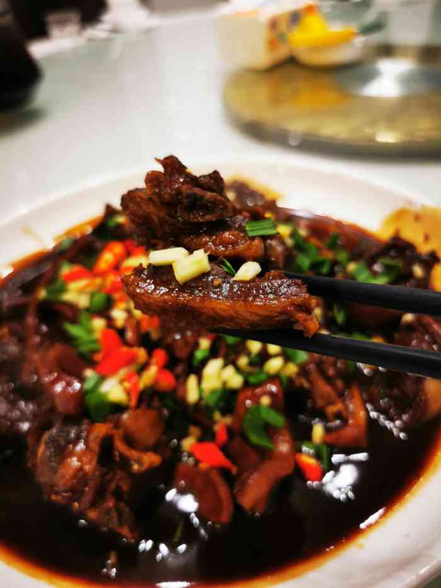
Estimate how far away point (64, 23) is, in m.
0.969
